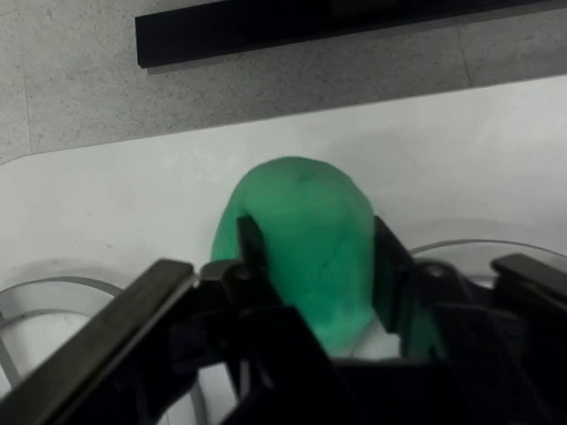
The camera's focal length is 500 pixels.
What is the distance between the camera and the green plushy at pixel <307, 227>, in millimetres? About 156 millimetres from the camera.
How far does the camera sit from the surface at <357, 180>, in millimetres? About 215 millimetres from the camera.
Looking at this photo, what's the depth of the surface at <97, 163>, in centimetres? That's 22.6 centimetres.
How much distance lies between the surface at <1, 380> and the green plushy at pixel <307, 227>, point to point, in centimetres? It comes to 15.9 centimetres.
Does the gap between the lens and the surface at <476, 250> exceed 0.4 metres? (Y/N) N.
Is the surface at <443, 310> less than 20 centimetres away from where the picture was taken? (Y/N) Y.
